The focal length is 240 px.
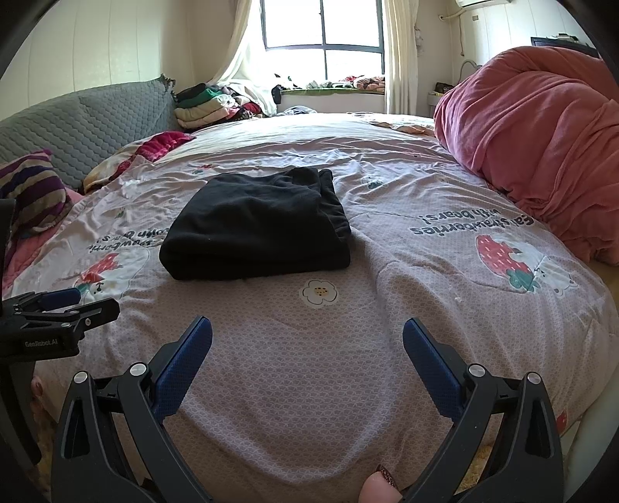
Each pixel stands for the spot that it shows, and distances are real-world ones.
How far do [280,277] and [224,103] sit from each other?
6.631 ft

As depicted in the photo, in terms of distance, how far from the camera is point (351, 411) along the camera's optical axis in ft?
0.411

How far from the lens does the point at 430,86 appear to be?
2.182 m

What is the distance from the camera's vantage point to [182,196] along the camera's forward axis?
18.10 inches

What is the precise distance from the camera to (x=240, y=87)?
187.7cm

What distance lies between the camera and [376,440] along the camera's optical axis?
4.19 inches

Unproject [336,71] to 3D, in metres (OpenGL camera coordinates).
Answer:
(0.405, 2.609, -2.632)

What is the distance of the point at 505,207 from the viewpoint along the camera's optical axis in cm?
31.6

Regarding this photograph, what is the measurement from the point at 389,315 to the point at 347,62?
3.703 m

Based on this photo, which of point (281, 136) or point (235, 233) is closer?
point (235, 233)

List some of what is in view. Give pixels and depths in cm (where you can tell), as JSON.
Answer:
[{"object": "grey quilted headboard", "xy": [96, 119]}, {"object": "rose-pink duvet", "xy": [542, 154]}, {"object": "black folded garment", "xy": [256, 226], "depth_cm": 22.8}, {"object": "purple-striped pillow", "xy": [32, 193]}, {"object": "pale pink bedspread", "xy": [309, 387], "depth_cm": 14.1}]

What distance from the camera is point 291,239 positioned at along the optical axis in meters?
0.219

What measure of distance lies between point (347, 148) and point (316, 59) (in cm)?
310.3

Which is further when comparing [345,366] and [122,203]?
[122,203]

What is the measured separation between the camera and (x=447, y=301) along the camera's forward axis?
0.555 ft

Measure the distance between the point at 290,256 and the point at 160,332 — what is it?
14.2 cm

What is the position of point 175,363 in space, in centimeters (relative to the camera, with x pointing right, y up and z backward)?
(-4.9, -4.0, -7.1)

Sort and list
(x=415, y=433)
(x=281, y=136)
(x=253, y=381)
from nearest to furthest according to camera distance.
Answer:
(x=415, y=433)
(x=253, y=381)
(x=281, y=136)
